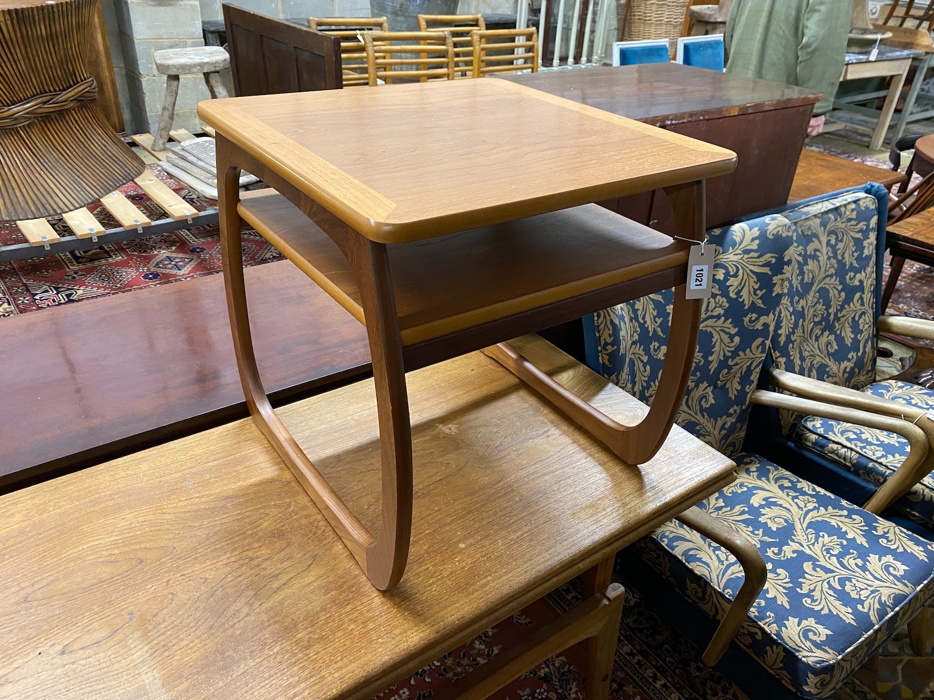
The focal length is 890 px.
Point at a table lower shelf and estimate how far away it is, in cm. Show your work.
Position in the image: (488, 268)
Edges: (242, 215), (682, 271)
Size in pixels = sqrt((682 - 242)**2 + (271 - 215)**2) = 444 px
Real size ~ 52.8 cm
Distance from the camera = focal length * real size / size in pixels = 890 * 52.8 / 444 = 105.8 cm
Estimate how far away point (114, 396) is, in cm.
133.8
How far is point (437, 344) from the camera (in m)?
0.93
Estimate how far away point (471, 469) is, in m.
1.25
